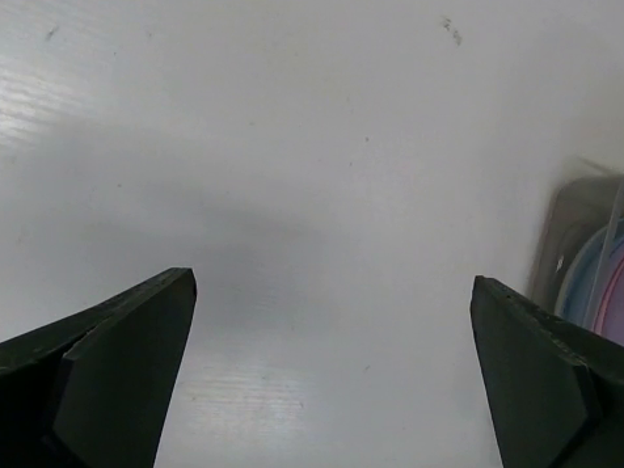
farther one between the surface at column 577, row 57 and the surface at column 1, row 256 - the surface at column 577, row 57
range to the surface at column 371, row 171 - 15.0 inches
the surface at column 135, row 237 depth estimate - 12.4 inches
the surface at column 181, row 122 distance from lens - 12.5 inches
d(the surface at column 100, row 101, the surface at column 371, row 171) - 7.3 inches
distance the surface at column 181, row 122 to the surface at column 123, row 211 - 2.5 inches
